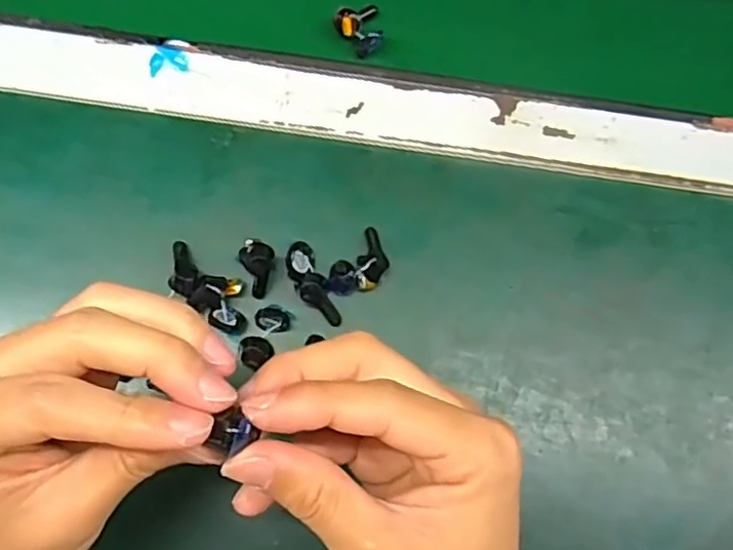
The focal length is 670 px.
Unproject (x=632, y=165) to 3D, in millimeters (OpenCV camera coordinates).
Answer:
(150, -62, 377)

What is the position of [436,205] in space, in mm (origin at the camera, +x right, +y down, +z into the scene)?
(38, -38, 369)

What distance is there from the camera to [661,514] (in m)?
0.332

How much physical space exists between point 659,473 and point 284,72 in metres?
0.293

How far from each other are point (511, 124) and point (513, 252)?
75 mm

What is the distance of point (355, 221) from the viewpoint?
0.363 metres

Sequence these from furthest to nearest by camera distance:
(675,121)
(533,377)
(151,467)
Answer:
(675,121), (533,377), (151,467)

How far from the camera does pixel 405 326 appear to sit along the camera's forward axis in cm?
35.3

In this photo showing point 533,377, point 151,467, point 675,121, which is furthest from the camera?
point 675,121

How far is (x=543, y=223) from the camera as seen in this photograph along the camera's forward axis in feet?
1.205

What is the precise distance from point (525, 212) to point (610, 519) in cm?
16.3

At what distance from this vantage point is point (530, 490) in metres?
0.332

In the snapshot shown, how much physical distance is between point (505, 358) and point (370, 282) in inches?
3.17

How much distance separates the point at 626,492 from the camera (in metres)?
0.333

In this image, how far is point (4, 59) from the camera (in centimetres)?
37.6

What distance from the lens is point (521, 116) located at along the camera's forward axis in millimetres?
381

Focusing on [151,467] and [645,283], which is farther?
[645,283]

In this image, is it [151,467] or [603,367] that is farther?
[603,367]

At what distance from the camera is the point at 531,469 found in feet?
1.098

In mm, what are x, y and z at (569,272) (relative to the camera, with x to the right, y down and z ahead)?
(109, -1, 360)

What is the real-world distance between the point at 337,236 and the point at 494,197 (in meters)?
0.090

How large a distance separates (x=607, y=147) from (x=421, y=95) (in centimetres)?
10.9
